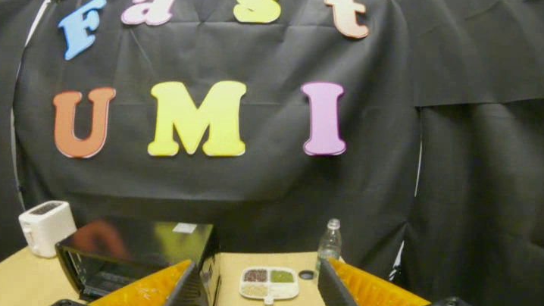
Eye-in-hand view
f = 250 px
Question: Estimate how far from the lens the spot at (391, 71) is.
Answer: Seen from the camera, the spot at (391, 71) lies at a depth of 89.3 cm.

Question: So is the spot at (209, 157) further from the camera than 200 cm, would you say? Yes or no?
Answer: no

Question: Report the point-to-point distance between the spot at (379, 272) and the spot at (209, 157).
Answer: The distance from the spot at (379, 272) to the spot at (209, 157) is 94.7 cm.

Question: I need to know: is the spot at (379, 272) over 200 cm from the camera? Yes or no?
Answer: no

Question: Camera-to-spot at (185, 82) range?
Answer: The spot at (185, 82) is at a depth of 80.9 cm.

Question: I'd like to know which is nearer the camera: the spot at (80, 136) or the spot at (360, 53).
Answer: Of the spot at (80, 136) and the spot at (360, 53), the one in front from the camera's view is the spot at (80, 136).

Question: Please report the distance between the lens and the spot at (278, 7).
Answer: The spot at (278, 7) sits 82.8 cm from the camera.

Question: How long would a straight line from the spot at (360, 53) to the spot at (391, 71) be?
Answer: Measured point to point, the spot at (360, 53) and the spot at (391, 71) are 16.6 cm apart.

